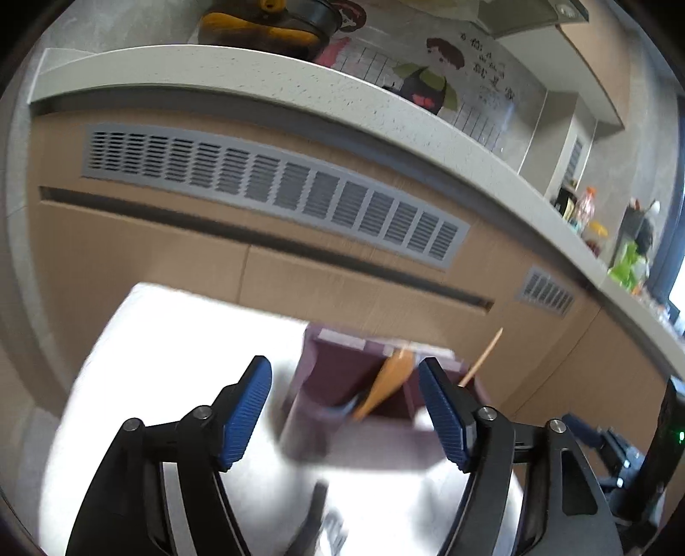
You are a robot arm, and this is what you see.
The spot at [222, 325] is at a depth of 0.316 m.
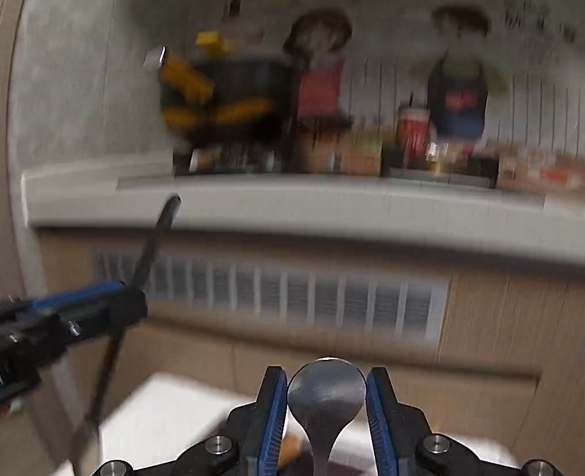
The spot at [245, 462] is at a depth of 0.068 m.
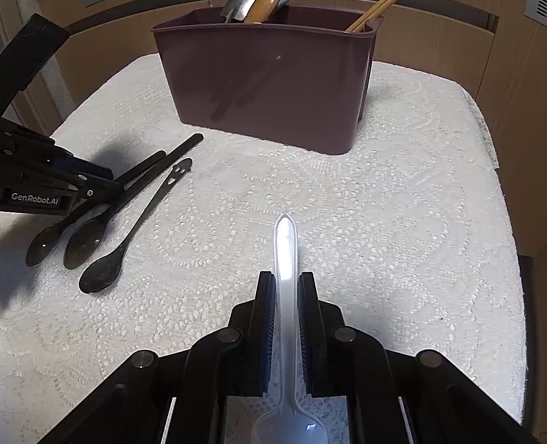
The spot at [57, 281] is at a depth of 0.166 m.
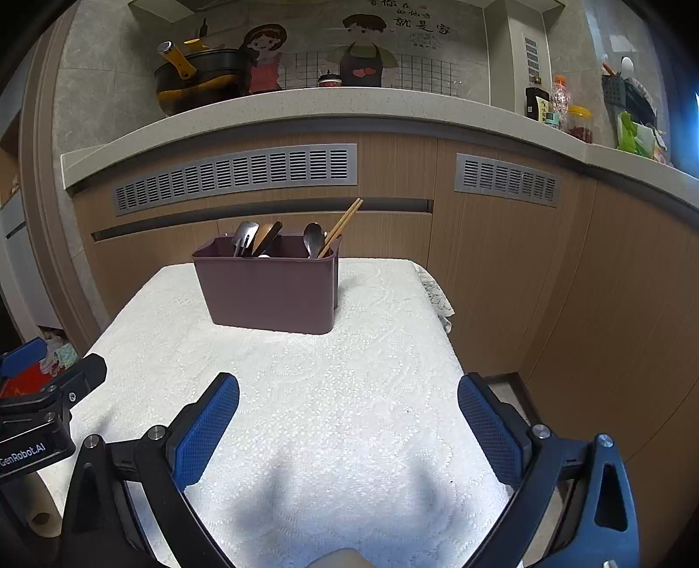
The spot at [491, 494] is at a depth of 0.152 m.
